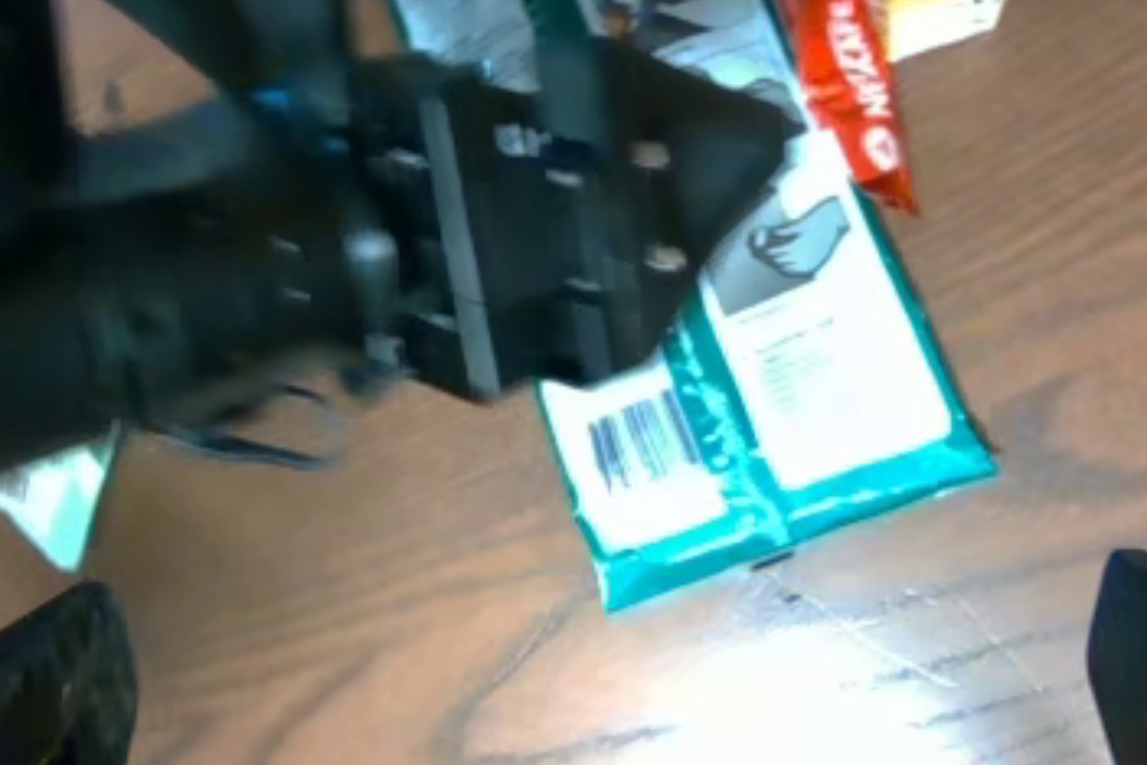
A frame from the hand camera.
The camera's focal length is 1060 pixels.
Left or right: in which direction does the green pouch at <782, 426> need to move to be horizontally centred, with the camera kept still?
left
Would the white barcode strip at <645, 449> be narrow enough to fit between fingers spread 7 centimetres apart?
Yes
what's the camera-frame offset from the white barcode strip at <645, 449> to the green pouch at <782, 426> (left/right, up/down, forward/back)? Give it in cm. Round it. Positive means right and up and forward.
+5, +1, -1
